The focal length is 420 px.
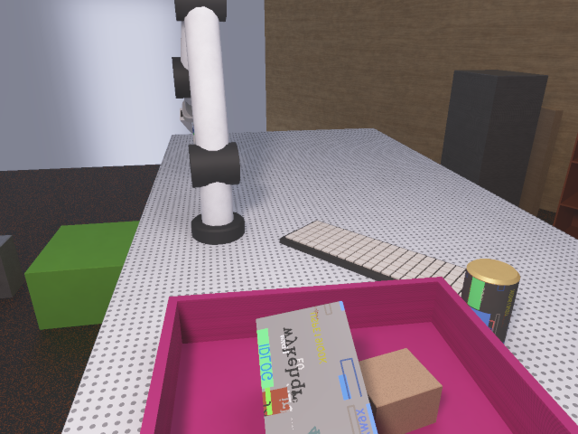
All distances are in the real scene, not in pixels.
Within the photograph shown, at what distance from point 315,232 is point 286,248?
7.8 centimetres

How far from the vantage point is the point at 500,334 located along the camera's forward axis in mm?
569

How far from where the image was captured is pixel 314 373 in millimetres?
408

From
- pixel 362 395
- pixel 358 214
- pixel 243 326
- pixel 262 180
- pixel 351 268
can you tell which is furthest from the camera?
pixel 262 180

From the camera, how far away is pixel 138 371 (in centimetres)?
55.9

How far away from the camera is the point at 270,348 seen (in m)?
0.435

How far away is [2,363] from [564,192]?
8.546 ft

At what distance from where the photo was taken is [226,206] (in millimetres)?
898

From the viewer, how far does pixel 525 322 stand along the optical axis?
2.158 ft

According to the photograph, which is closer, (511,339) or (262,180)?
(511,339)

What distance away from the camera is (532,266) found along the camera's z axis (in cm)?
82.0

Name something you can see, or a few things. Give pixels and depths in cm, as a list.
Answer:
- box [400, 392]: 45.0 cm
- can [491, 293]: 54.5 cm

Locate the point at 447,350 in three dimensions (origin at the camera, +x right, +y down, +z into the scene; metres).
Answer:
(0.222, 0.186, 0.594)

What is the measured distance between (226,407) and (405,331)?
0.285 metres

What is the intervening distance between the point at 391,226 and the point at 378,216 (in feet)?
0.204

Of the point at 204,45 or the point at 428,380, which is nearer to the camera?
the point at 428,380

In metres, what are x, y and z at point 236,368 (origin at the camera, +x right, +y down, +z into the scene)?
(-0.070, 0.199, 0.560)

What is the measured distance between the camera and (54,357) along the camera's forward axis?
1.876 meters
